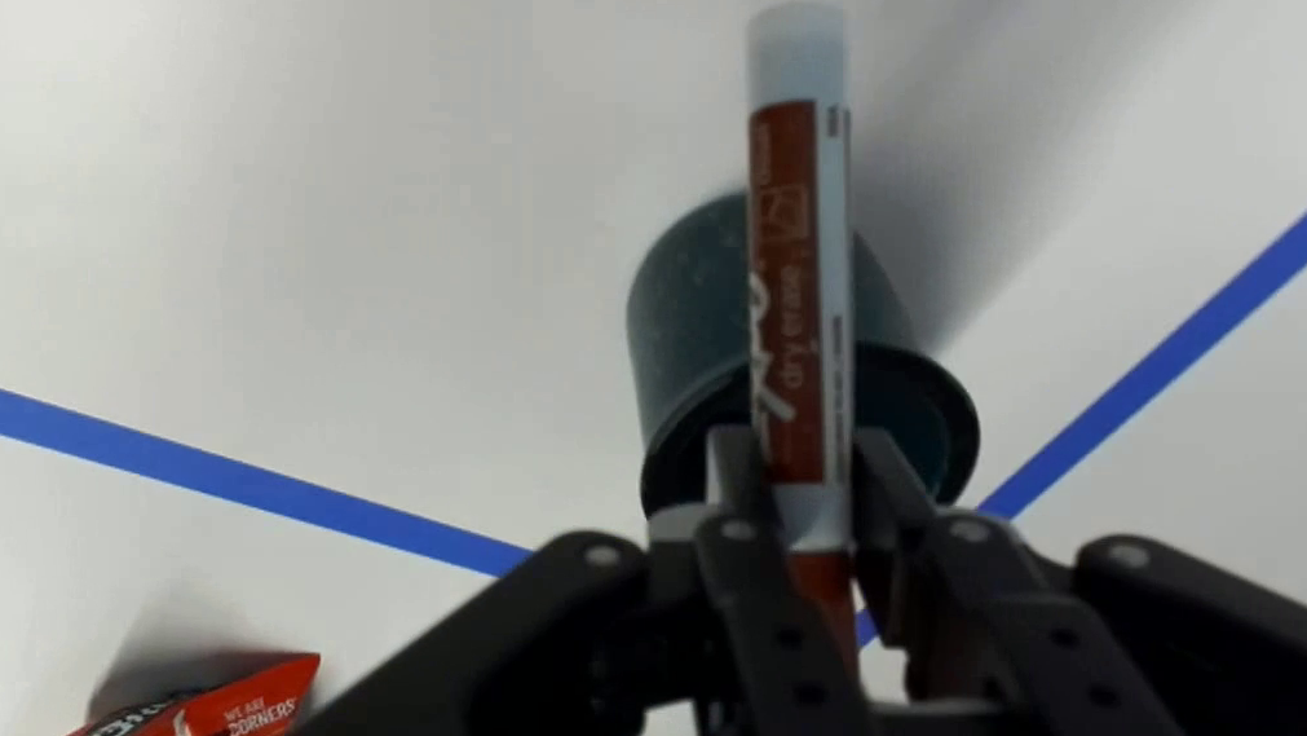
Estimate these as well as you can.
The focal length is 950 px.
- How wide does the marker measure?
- 0.7 in.
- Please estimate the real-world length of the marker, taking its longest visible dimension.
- 3.7 in.
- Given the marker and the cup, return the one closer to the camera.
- The marker.
